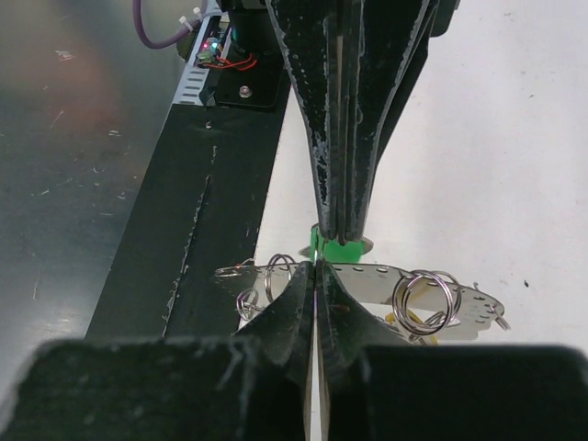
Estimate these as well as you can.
what depth is point (x=295, y=343) at
About 7.7 centimeters.
Camera-to-point (x=480, y=150) range?
About 40.0 centimeters.
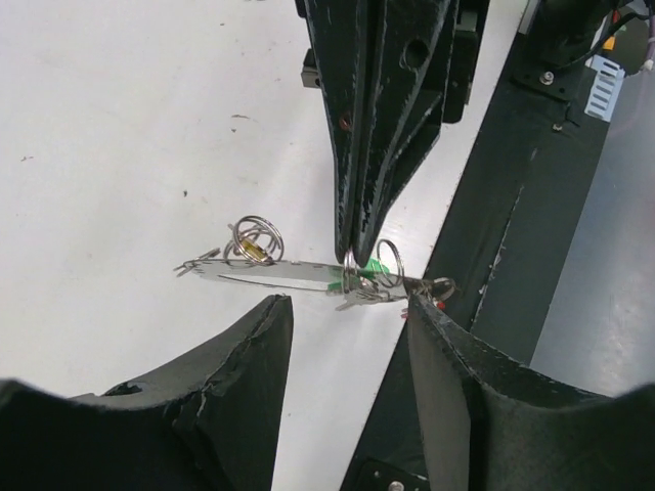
what depth is point (x=385, y=157) at
About 16.2 centimeters.
Camera-to-point (x=264, y=157) range?
About 45.6 centimeters.
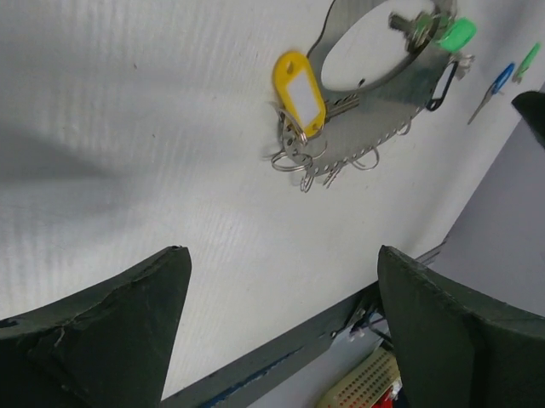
what depth is point (x=406, y=79) at
About 26.4 centimeters.
Camera-to-point (x=252, y=62) range?
About 16.2 centimeters.
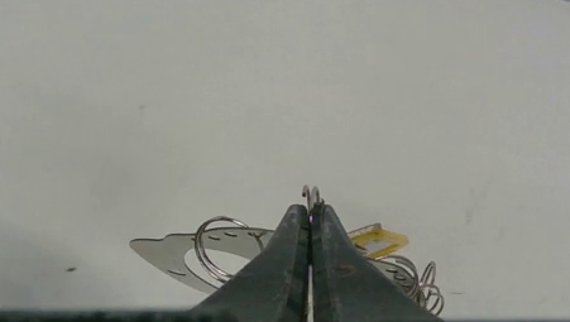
what depth is point (x=555, y=37) at
About 54.6 centimeters.
Camera-to-point (x=507, y=120) range?
About 50.0 centimeters.
